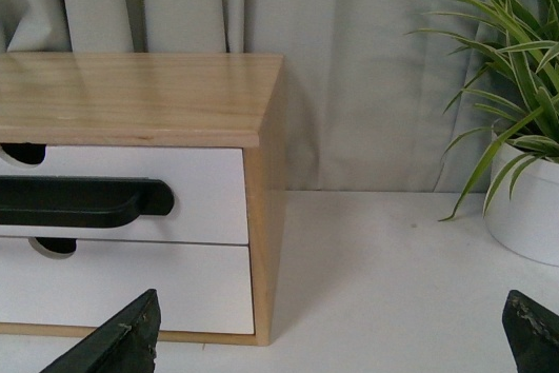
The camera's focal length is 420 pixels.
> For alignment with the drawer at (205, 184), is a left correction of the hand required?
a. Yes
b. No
a
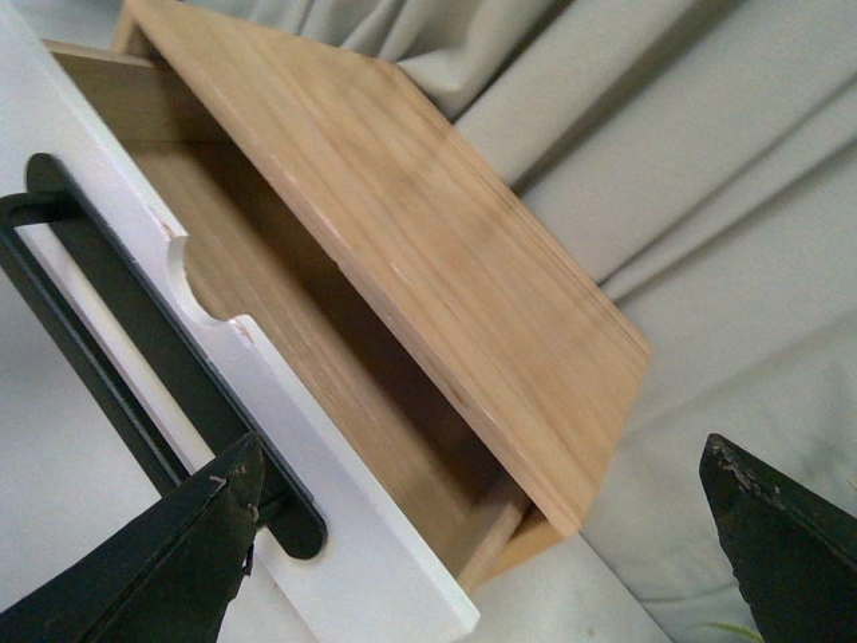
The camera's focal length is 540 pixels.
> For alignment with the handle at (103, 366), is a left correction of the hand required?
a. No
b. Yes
b
